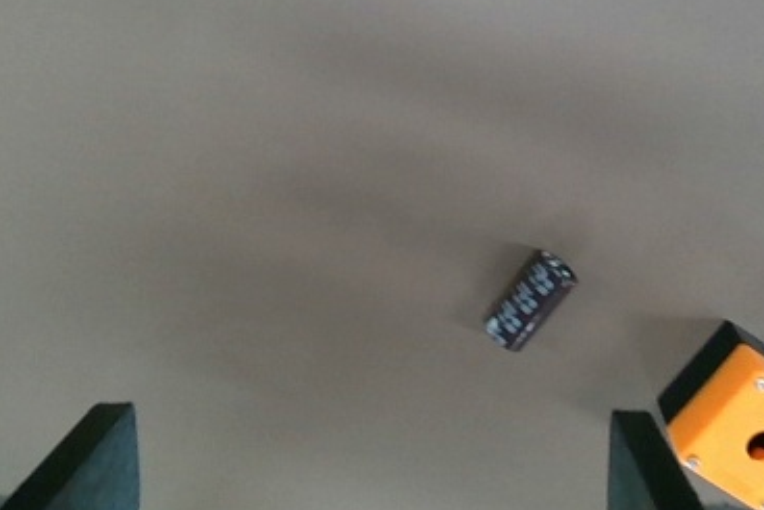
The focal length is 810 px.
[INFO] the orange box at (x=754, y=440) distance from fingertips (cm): 41
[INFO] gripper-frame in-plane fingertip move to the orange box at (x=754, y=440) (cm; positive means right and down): 21, 17
